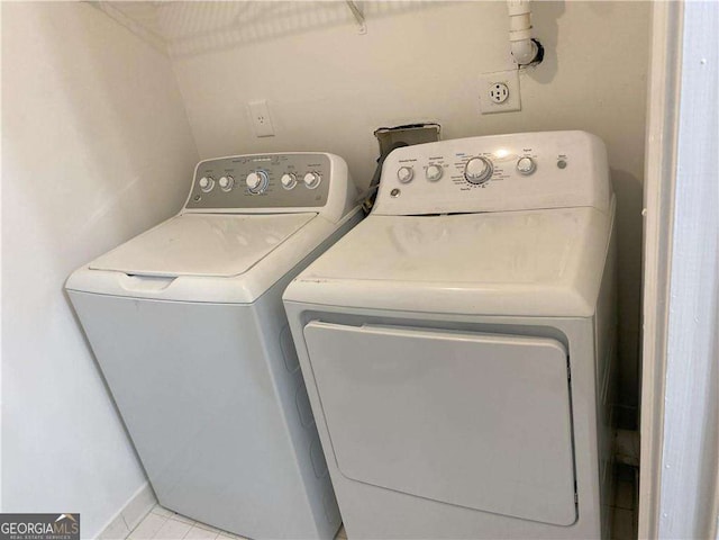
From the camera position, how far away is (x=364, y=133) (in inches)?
63.2

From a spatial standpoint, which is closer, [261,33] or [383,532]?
[383,532]

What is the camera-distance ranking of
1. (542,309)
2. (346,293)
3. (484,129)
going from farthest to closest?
(484,129) → (346,293) → (542,309)

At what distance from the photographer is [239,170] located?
5.31 feet

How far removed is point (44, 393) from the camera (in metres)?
1.39

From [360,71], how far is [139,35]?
719 millimetres

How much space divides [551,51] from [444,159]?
0.36 meters

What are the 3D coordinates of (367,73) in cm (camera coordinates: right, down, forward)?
(2, -56, 152)

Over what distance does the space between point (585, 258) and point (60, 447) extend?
1.40 meters

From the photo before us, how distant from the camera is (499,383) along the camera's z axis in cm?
93

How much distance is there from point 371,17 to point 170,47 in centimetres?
74

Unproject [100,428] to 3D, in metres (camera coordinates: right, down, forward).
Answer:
(-0.75, 0.46, 1.55)

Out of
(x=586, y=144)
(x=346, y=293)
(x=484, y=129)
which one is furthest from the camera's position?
(x=484, y=129)

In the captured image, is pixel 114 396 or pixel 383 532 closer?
pixel 383 532

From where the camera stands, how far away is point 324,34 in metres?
1.53

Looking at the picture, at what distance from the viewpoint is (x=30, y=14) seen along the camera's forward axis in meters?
1.33

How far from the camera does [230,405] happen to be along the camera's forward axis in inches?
50.4

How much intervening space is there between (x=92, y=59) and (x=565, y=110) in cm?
129

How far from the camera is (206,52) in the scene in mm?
1724

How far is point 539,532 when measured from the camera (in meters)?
1.06

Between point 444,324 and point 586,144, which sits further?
point 586,144

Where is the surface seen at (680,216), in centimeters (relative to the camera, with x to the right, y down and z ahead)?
(31, -5, 52)

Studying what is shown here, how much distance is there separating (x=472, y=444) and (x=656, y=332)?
0.52m
